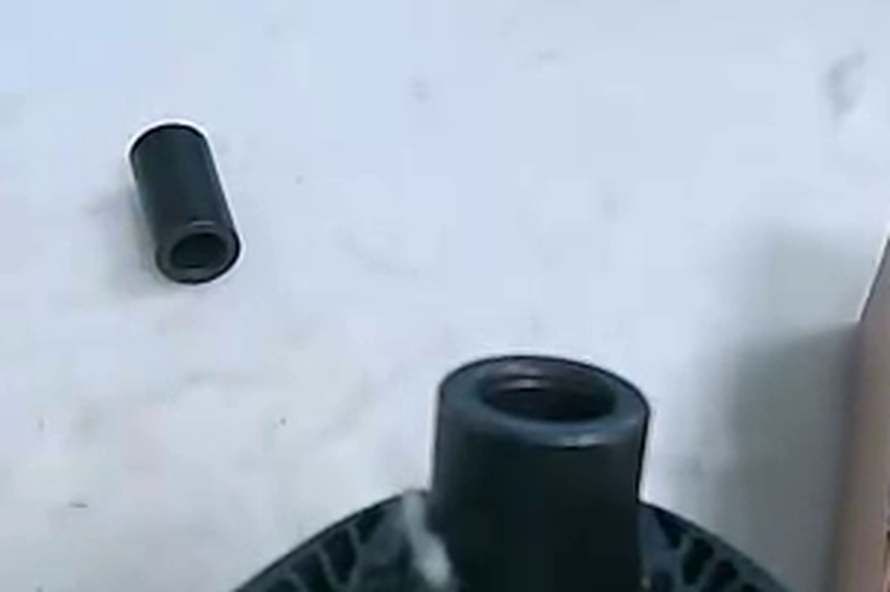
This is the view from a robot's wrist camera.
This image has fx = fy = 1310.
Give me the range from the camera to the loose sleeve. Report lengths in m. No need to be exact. 0.27 m
